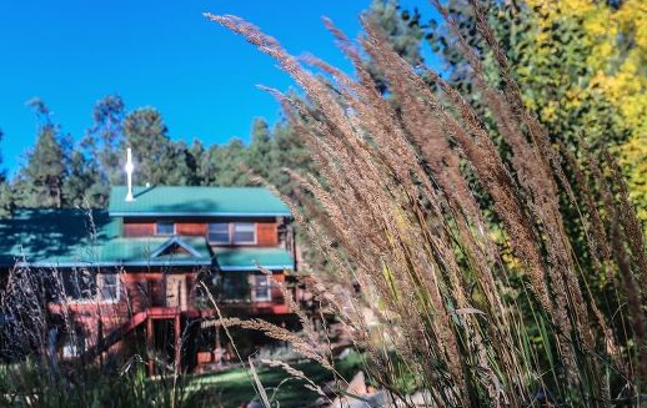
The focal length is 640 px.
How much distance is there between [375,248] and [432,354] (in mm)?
272

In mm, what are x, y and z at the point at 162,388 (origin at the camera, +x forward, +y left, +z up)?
(3799, 952, -1098)

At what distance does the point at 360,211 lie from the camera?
56.5 inches

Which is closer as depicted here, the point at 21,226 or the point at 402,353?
the point at 402,353

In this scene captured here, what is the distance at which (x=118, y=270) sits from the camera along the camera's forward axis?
4.16 m

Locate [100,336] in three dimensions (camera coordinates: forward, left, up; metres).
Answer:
(3.96, 1.37, -0.82)

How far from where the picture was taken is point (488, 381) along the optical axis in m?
1.34

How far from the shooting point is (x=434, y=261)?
1482mm

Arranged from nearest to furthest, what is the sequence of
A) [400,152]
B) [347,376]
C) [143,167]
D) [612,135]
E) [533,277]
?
1. [533,277]
2. [400,152]
3. [612,135]
4. [347,376]
5. [143,167]

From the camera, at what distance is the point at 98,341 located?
158 inches

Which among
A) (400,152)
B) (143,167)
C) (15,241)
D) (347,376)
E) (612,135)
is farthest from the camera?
(143,167)

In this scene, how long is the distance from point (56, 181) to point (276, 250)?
27.9 metres

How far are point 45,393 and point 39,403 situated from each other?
198 mm

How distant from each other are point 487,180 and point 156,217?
2287 cm

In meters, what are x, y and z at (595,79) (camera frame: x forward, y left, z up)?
(7.22, -3.03, 1.39)

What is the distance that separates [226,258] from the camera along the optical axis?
23.0 m

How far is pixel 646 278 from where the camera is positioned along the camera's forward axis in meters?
1.12

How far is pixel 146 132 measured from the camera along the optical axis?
48.4 metres

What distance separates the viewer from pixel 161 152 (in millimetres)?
48110

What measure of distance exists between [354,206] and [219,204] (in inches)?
912

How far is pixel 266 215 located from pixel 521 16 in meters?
18.0

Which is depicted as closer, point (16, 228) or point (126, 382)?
point (126, 382)

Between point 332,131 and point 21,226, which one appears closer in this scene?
point 332,131
